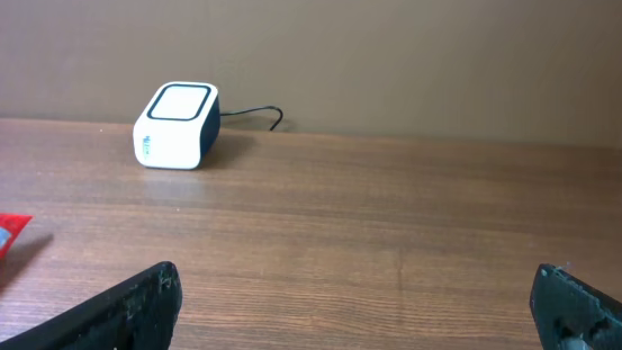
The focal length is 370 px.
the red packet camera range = 336 millimetres
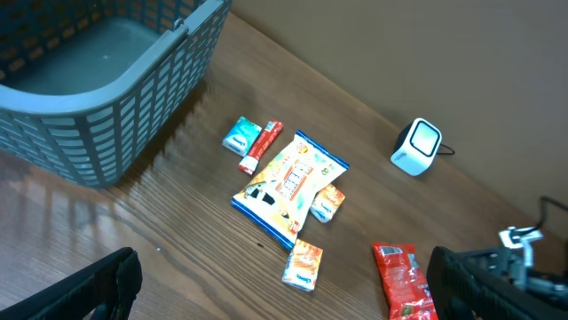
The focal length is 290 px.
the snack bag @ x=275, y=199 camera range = 537 millimetres
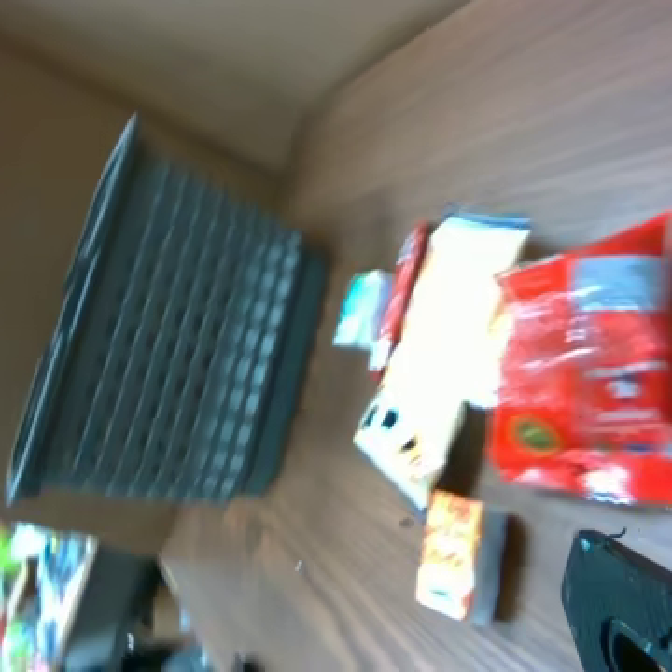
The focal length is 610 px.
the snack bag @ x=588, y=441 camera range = 321 millimetres
